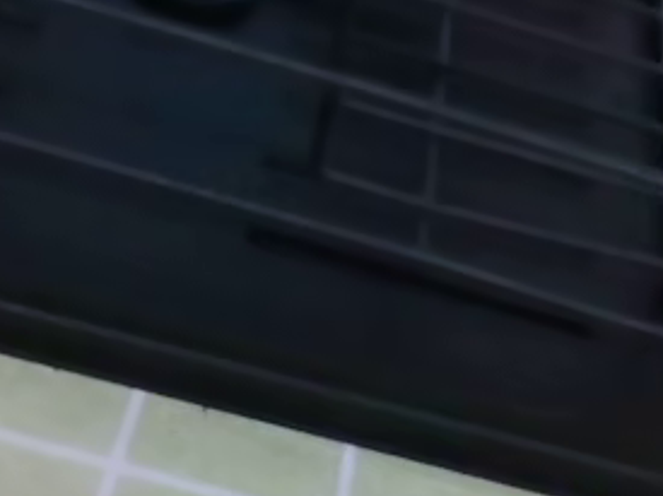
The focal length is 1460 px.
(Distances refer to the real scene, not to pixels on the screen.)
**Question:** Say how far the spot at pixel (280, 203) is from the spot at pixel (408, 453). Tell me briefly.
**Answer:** It comes to 7.6 cm.

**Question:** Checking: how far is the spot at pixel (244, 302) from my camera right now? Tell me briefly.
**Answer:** I'd say 34.4 cm.

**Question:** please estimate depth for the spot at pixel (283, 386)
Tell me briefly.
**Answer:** Depth: 33.0 cm.

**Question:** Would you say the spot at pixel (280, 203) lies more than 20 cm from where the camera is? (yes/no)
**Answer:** Yes.

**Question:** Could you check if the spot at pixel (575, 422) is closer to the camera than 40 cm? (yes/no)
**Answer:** Yes.

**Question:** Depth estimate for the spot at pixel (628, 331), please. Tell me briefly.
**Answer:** That's 34.9 cm.

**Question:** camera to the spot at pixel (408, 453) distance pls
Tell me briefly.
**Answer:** Close to 33.6 cm.

